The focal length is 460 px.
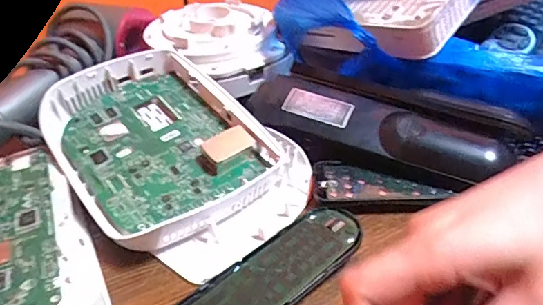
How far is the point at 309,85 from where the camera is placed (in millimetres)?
388

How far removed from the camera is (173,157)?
1.161 ft

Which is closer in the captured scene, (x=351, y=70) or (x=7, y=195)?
(x=7, y=195)

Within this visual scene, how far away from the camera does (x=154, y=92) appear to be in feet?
1.335

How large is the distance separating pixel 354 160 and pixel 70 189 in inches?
8.28

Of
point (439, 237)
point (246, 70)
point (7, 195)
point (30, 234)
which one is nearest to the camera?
point (439, 237)

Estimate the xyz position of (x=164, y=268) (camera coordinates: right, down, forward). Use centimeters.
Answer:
(-7.1, 7.7, 30.4)

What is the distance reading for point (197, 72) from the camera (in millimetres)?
395

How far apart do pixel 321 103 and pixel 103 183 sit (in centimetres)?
17.8

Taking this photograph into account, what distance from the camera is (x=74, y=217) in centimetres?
30.9

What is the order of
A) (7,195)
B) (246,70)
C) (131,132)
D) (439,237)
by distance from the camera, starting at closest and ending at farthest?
(439,237)
(7,195)
(131,132)
(246,70)

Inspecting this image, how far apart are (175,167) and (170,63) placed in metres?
0.120

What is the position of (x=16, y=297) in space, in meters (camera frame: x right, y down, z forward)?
(-0.138, 0.079, 0.250)

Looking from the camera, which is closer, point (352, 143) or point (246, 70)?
point (352, 143)

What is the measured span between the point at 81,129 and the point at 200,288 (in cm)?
17.4

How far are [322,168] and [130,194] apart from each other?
0.144m

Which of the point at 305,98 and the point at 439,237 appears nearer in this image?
the point at 439,237

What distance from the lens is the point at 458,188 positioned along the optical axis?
0.328 meters

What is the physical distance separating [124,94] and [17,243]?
0.163 meters

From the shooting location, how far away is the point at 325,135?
35.4cm

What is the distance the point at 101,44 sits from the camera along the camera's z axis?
455mm

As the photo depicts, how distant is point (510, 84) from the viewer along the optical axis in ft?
1.220

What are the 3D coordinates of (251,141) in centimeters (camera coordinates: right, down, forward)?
(-1.5, -0.9, 35.1)
